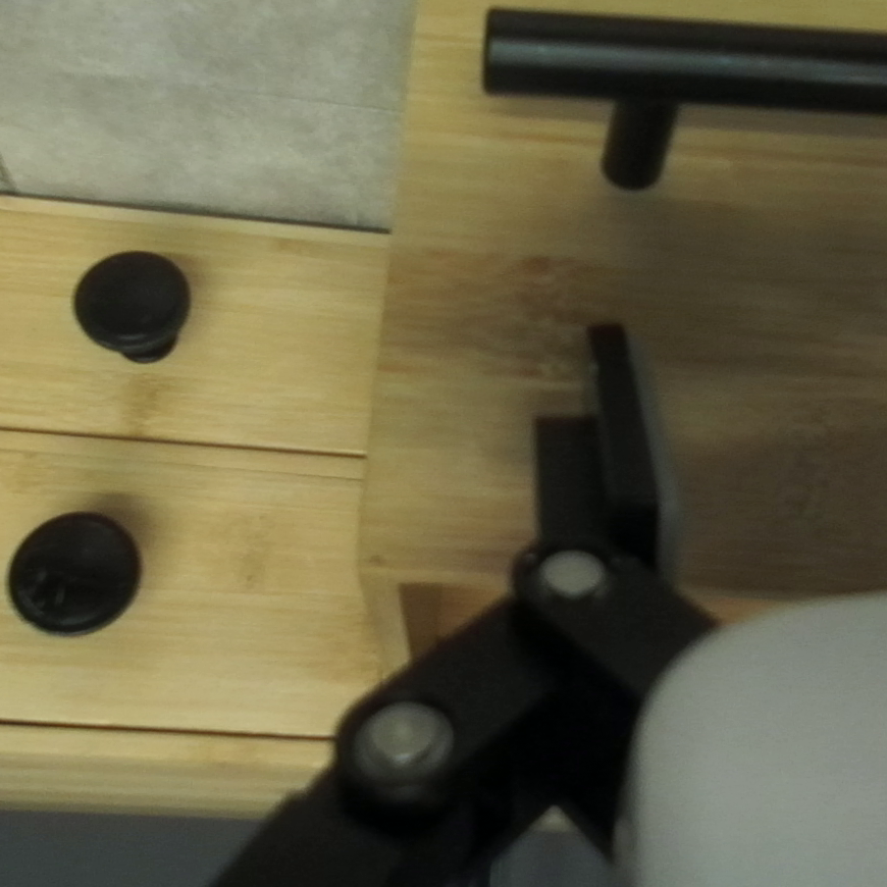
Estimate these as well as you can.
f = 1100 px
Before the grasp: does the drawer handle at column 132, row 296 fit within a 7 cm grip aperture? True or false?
true

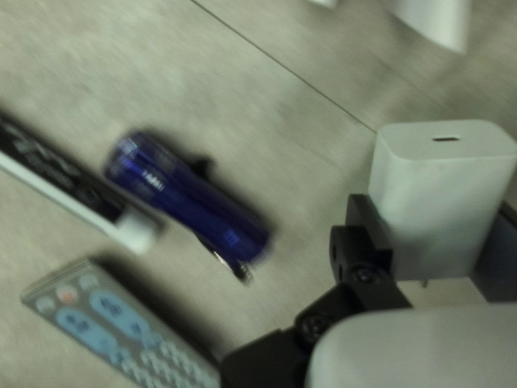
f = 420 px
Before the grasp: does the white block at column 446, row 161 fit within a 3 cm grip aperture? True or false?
false

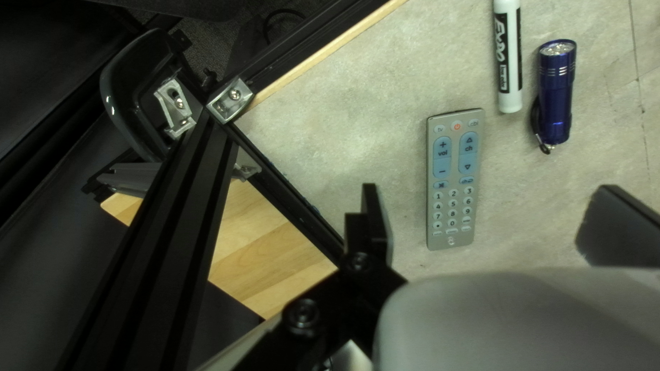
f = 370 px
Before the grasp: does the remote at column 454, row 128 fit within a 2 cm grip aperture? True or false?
false

